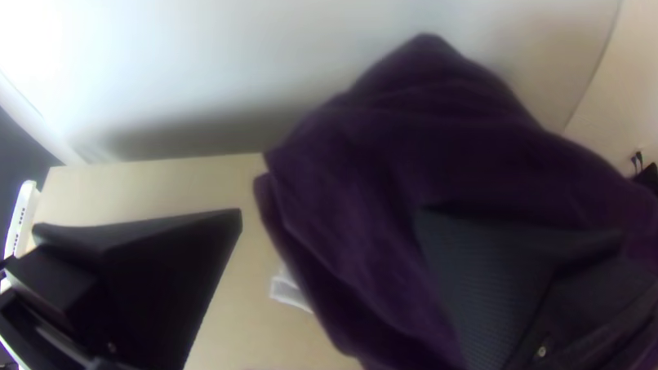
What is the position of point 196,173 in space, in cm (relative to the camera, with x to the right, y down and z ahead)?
(-19.1, -1.2, 37.3)

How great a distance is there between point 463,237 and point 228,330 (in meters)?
0.285

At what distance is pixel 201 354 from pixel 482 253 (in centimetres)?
32.5

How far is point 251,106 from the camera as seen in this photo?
21.87 inches

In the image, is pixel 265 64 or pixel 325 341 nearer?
pixel 325 341

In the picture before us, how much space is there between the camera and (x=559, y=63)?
36.0cm

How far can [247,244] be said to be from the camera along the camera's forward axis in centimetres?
30.7

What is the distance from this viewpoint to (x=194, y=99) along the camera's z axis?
542 millimetres

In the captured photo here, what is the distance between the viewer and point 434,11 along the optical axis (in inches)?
12.96

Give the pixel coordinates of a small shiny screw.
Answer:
(543,352)

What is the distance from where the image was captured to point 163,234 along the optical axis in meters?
0.064

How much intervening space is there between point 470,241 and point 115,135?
0.960m

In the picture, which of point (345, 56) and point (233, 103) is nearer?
point (345, 56)

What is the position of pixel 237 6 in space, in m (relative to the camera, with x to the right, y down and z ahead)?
(-0.140, -0.266, 0.344)

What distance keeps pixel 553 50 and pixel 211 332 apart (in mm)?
673

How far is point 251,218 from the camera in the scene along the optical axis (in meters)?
0.319

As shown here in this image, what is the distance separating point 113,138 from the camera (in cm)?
70.6

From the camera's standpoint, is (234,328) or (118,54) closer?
(234,328)
